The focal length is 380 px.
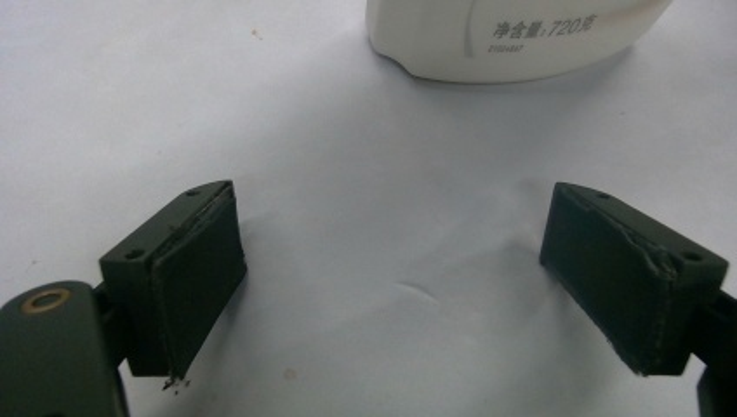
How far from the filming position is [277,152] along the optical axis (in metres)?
0.12

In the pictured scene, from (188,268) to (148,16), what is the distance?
0.387ft

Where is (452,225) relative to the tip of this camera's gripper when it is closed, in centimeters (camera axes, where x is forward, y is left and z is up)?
(-0.4, -1.4, -0.3)

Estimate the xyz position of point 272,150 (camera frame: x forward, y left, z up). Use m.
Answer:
(0.117, 0.030, 0.018)

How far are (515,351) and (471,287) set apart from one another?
0.061 ft

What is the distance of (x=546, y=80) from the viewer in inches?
5.11

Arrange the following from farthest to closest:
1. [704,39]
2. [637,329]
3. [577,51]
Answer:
[704,39]
[577,51]
[637,329]

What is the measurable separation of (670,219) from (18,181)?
0.630ft

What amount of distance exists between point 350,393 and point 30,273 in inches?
3.56

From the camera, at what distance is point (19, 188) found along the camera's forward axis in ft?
0.36

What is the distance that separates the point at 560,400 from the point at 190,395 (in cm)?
8.9

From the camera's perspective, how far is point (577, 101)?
0.415 ft

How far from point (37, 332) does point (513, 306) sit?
0.10 meters

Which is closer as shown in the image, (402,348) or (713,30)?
(402,348)

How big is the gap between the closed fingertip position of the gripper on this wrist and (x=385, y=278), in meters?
0.02

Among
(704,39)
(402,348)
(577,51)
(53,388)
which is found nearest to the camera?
(53,388)

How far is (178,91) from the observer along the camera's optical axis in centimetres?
12.5

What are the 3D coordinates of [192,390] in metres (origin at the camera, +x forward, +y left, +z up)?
(0.090, 0.042, -0.043)

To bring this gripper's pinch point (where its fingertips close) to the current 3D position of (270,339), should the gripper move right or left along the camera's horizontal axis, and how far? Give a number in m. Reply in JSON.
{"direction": "left", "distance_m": 0.035}

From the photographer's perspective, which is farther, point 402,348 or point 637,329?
point 402,348

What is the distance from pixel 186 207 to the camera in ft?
0.25

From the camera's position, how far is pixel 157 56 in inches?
5.16

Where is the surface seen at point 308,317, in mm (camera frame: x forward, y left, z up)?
(97, 15, -28)

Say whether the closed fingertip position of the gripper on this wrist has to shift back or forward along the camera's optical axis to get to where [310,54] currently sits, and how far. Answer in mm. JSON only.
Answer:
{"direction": "forward", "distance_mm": 21}

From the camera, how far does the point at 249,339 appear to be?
0.09 m

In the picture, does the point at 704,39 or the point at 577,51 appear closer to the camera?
the point at 577,51

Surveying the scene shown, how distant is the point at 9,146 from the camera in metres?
0.12
